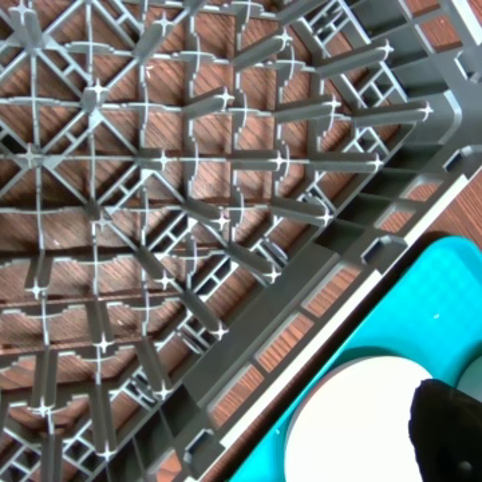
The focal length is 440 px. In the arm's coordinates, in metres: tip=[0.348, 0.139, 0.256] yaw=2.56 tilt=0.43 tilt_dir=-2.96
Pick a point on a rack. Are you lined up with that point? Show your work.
Rack: pixel (110, 201)
Where the gripper would land: (99, 232)
Error right in the picture ≈ 0.008 m
Error up in the picture ≈ 0.024 m
Picture right, in the arm's axes = (cos(yaw), sin(yaw)) = (cos(2.56), sin(2.56)) = (-0.836, 0.549)
Picture up, in the arm's axes = (-sin(yaw), cos(yaw)) = (-0.549, -0.836)
Move = error right * picture right + error up * picture up = 0.008 * (-0.836, 0.549) + 0.024 * (-0.549, -0.836) = (-0.020, -0.016) m
Goal = tip + move = (0.348, 0.139) + (-0.020, -0.016) = (0.328, 0.123) m
Distance to move = sqrt((-0.020)^2 + (-0.016)^2) = 0.026 m
Lined up (within 0.02 m)? 0.026 >= 0.02, so no
